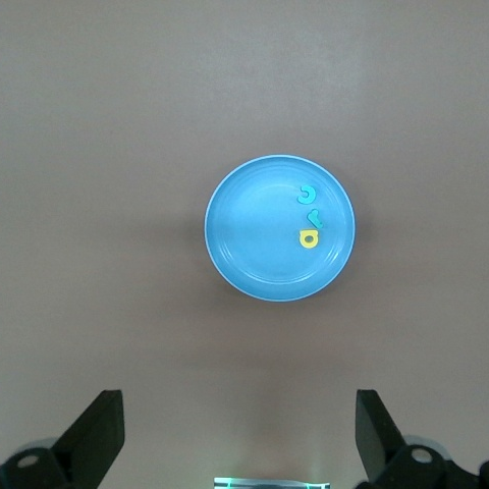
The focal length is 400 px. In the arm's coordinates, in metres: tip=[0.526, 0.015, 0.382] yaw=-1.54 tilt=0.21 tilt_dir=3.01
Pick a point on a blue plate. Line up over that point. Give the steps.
Blue plate: at (279, 223)
Spot straight below the gripper: (267, 211)
Offset right in the image ≈ 0.015 m
Offset up in the image ≈ -0.016 m
Image right, in the arm's axes = (cos(yaw), sin(yaw)) = (cos(-1.54), sin(-1.54)) = (0.031, -1.000)
Image up, in the arm's axes = (-sin(yaw), cos(yaw)) = (1.000, 0.031)
Move = offset right × image right + offset up × image up = 0.015 × (0.031, -1.000) + (-0.016) × (1.000, 0.031) = (-0.016, -0.015) m
Goal = tip + move = (0.526, 0.015) + (-0.016, -0.015) = (0.510, 0.000) m
Distance to move = √((-0.016)² + (-0.015)²) = 0.022 m
Lined up to begin with (within 0.02 m)? 0.022 ≥ 0.02, so no
